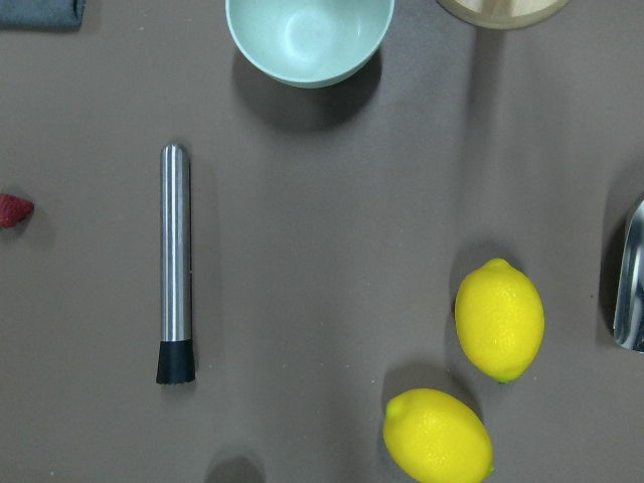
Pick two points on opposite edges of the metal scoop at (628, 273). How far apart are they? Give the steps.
Physical span ≈ 10.4 cm
Endpoints: (628, 220), (628, 348)
Span in the image = 348 - 220 = 128 px
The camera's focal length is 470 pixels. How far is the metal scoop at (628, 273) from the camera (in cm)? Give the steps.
Distance from the camera = focal length × physical span / span in the image = 470 × 10.4 / 128 = 38.2 cm
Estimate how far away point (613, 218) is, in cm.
39.0
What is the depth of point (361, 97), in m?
0.416
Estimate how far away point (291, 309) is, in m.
0.408
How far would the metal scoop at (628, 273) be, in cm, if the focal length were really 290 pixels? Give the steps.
Distance from the camera = focal length × physical span / span in the image = 290 × 10.4 / 128 = 23.6 cm
